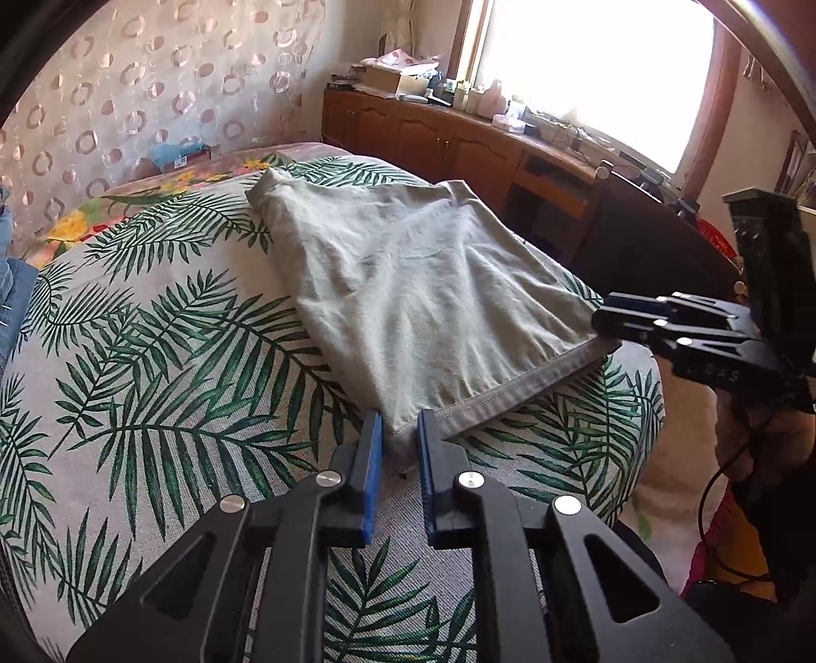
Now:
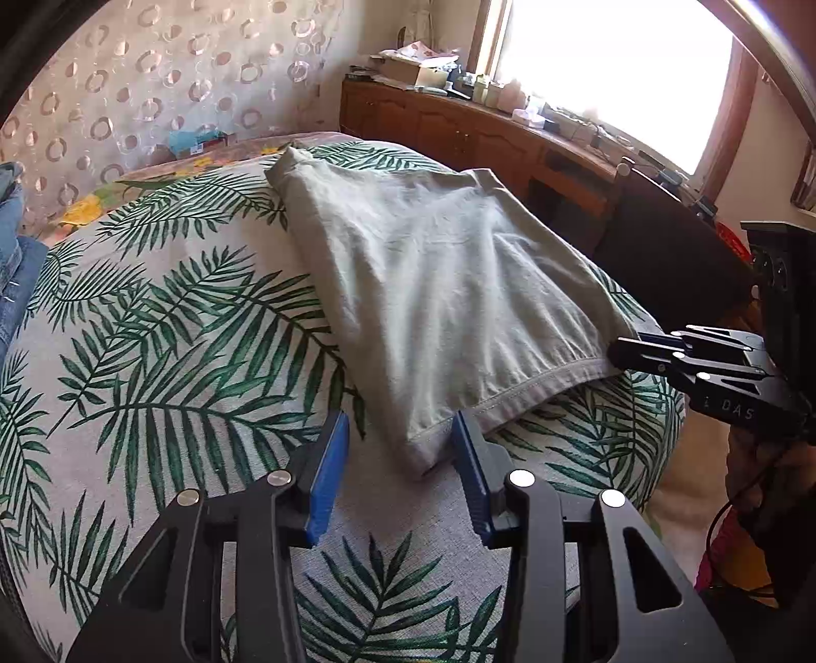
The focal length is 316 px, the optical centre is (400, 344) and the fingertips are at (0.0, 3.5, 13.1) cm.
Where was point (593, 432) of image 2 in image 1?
[565, 438]
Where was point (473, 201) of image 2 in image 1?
[447, 213]
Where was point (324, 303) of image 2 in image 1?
[304, 322]
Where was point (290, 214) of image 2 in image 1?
[271, 236]
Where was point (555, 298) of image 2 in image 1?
[526, 306]
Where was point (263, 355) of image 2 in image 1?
[248, 377]
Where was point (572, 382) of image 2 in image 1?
[543, 386]
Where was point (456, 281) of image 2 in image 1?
[429, 293]
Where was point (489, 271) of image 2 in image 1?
[461, 282]
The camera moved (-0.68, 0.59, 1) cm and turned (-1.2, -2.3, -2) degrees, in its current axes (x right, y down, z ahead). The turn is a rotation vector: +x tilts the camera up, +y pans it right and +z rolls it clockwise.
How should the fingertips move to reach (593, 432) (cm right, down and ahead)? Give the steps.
Match in image 1: (565, 438)
Lens distortion: too large to triangulate
Depth by eye ~ 14.3 cm
Right of the camera ~ 10.5 cm
Down from the camera ~ 4.8 cm
From the fingertips = (right, down, depth) - fingertips = (10.5, 4.8, 14.3) - (0.0, 3.5, 13.1) = (10.5, 1.3, 1.2) cm
Between the fingers? no
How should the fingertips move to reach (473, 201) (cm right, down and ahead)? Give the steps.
Match in image 1: (447, 213)
Lens distortion: small
With the camera's turn undone = (447, 213) rotated by (1.2, 2.3, 2) degrees = (465, 206)
Parallax in x = 465 - 473 = -8 px, too small to triangulate
Depth by eye ~ 26.3 cm
Right of the camera ~ 6.7 cm
Down from the camera ~ -13.1 cm
From the fingertips = (right, down, depth) - fingertips = (6.7, -13.1, 26.3) - (0.0, 3.5, 13.1) = (6.7, -16.6, 13.2) cm
Between the fingers? no
